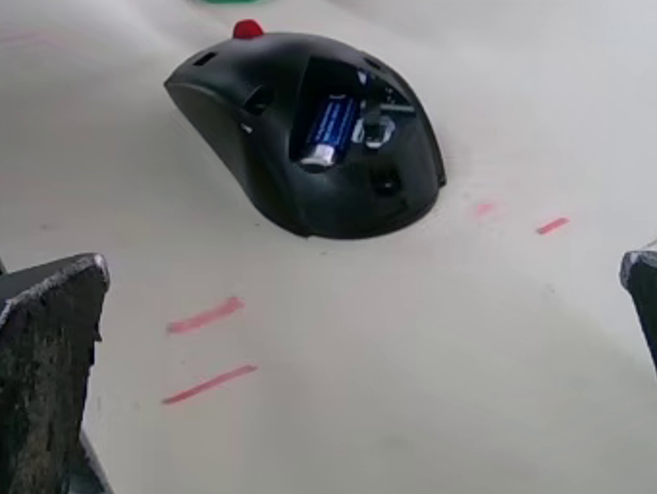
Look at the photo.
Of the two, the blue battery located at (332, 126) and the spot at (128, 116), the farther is the spot at (128, 116).
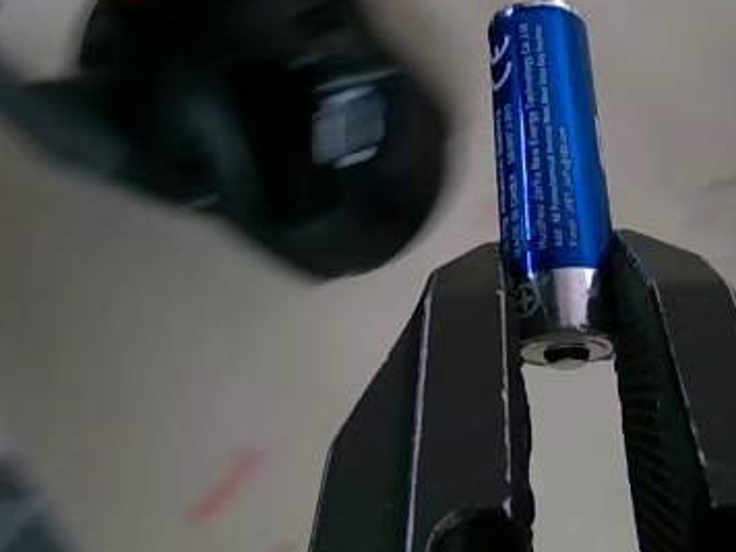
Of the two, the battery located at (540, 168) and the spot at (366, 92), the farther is the spot at (366, 92).
